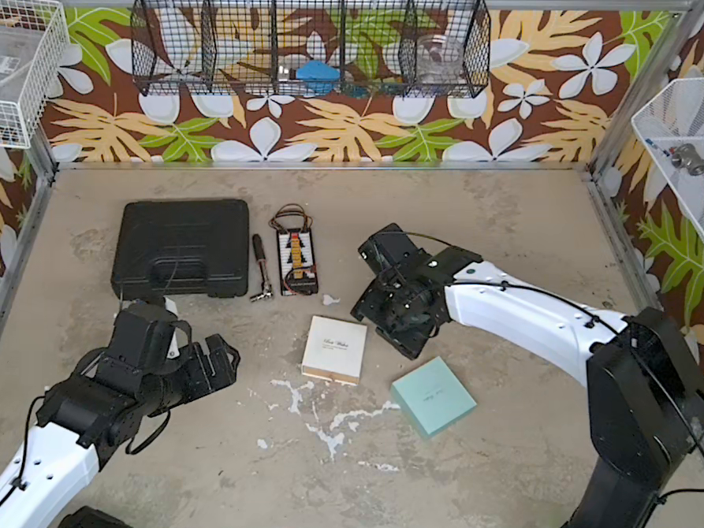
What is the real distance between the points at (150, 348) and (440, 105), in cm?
78.3
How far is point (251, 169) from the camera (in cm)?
124.5
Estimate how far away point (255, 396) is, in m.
0.916
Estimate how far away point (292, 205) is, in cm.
114.4
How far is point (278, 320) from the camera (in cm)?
100.2
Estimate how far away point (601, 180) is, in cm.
127.4
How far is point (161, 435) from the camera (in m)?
0.697
